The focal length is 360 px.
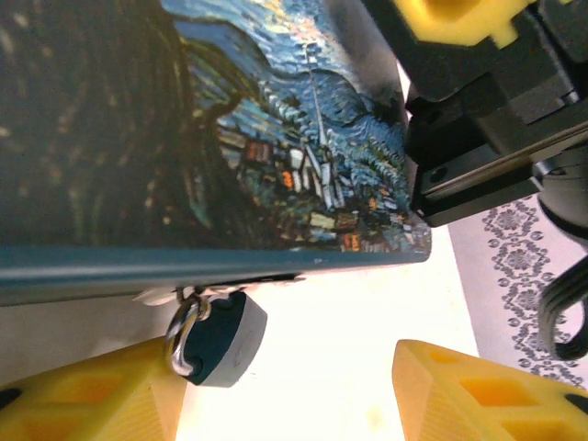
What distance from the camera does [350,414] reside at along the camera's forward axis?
19.6cm

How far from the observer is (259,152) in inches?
2.45

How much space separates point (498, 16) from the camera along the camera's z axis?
0.224 ft

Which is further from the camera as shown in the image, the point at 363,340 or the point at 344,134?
the point at 363,340

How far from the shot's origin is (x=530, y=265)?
0.514m

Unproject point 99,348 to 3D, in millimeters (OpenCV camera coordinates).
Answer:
(-53, 35, 101)

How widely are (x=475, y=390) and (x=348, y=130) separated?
6.3 cm

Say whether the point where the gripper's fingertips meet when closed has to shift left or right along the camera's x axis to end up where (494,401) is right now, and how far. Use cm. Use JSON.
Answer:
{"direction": "right", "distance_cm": 4.1}

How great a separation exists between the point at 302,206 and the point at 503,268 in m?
0.566

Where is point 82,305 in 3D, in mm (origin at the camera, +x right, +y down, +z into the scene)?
(-57, 23, 100)

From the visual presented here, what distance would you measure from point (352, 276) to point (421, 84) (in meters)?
0.167

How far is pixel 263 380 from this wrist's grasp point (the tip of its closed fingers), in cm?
6.4

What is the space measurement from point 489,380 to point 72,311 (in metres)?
0.102

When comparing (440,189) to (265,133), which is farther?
(440,189)

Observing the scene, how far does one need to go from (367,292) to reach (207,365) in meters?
0.180

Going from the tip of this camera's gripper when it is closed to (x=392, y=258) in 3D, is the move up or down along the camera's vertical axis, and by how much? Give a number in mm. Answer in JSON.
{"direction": "up", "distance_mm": 25}

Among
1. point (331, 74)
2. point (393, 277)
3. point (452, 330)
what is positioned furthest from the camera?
point (452, 330)

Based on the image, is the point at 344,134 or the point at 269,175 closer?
the point at 269,175

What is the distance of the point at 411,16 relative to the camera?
7.7 centimetres

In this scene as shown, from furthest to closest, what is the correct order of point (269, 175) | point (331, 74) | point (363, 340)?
1. point (363, 340)
2. point (331, 74)
3. point (269, 175)

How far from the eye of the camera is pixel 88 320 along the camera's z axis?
10.0 centimetres

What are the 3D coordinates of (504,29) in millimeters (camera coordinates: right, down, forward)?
(42, -37, 69)

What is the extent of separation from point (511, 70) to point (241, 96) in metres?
0.054

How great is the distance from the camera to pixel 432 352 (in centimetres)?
8.2

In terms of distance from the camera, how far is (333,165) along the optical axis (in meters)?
0.081

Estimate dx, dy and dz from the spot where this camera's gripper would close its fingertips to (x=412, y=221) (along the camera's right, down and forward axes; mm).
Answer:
(38, -35, 20)

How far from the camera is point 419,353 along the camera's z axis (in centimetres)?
8.1
